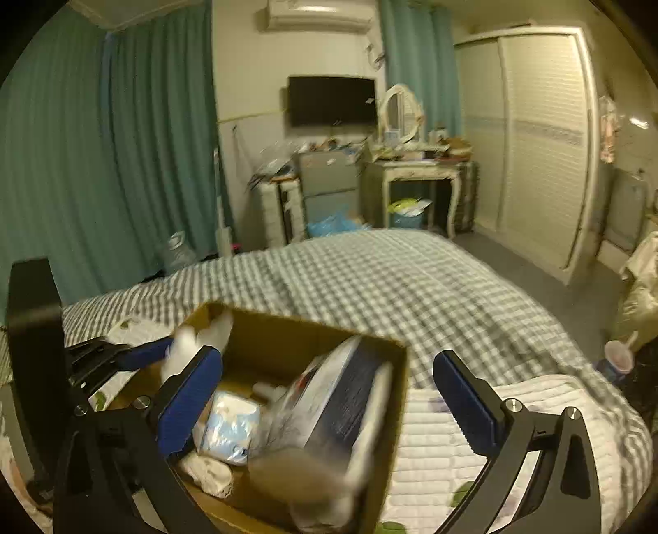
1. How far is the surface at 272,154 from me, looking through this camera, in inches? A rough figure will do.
Roughly 62 inches from the viewpoint.
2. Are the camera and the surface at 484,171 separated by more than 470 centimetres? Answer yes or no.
No
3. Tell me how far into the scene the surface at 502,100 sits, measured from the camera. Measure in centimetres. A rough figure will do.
I'd say 139 centimetres.
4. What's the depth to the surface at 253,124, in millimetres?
1626 millimetres, roughly.
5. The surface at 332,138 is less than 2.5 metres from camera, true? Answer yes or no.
Yes
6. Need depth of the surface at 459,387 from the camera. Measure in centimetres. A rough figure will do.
About 8 centimetres.
